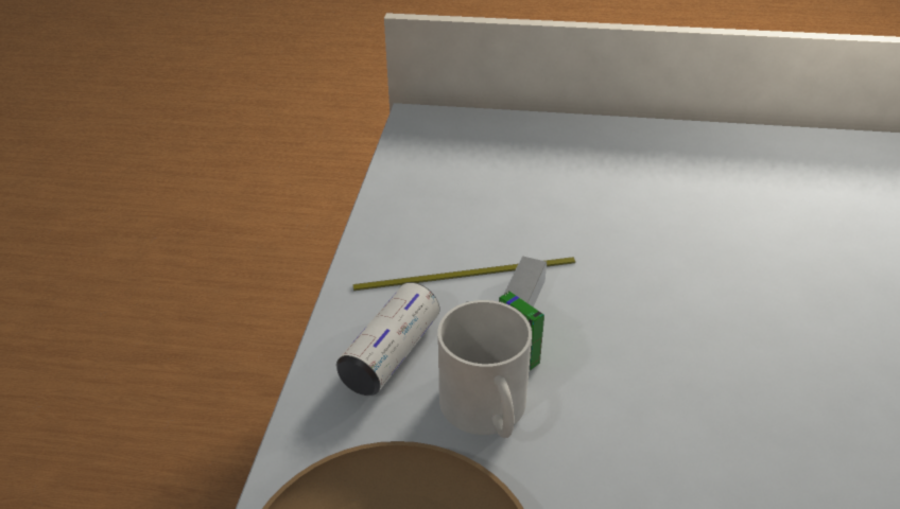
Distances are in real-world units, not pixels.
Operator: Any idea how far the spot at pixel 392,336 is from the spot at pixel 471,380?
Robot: 12.1 centimetres
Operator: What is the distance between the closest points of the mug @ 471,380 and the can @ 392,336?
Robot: 4.5 centimetres
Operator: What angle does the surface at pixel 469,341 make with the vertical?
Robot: 0°
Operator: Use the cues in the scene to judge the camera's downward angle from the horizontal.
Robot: 39°
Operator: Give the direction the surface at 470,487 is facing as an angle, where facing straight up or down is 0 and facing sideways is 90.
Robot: 36°
